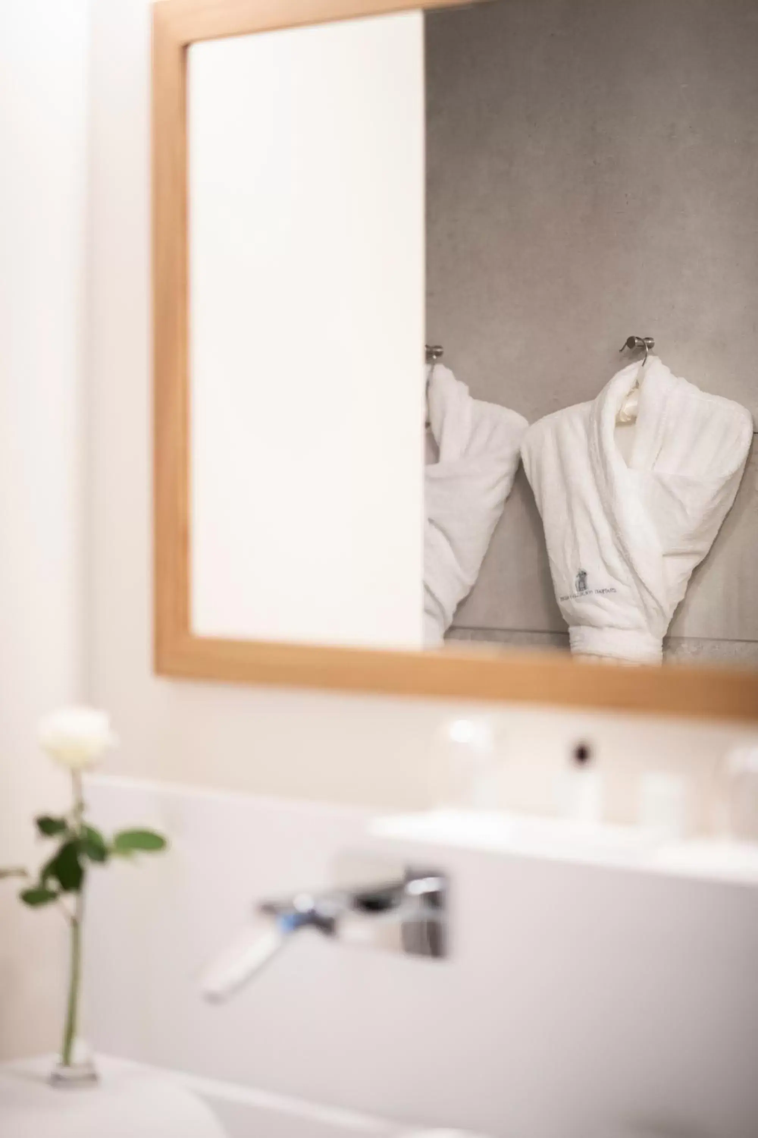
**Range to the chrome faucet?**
About 1.30 m.

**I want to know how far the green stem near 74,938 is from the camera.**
About 1.38 m.

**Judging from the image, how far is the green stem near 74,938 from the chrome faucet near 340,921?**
About 0.22 m.

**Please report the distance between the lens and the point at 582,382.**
About 1.50 m.

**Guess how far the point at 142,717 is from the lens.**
About 1.47 m.

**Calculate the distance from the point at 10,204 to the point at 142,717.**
About 0.42 m.

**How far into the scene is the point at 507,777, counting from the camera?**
About 1.32 m.

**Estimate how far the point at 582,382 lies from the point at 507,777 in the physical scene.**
About 0.36 m.

